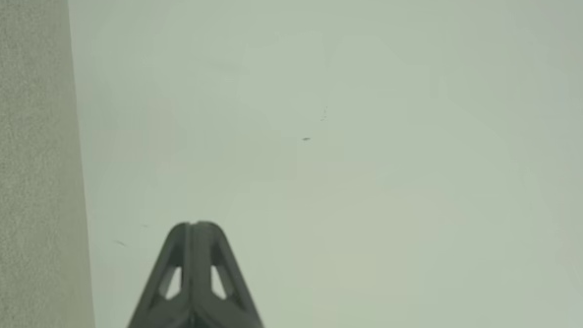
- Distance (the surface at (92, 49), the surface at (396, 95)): 0.352 m
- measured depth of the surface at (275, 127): 0.595 m
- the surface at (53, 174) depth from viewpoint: 0.290 m
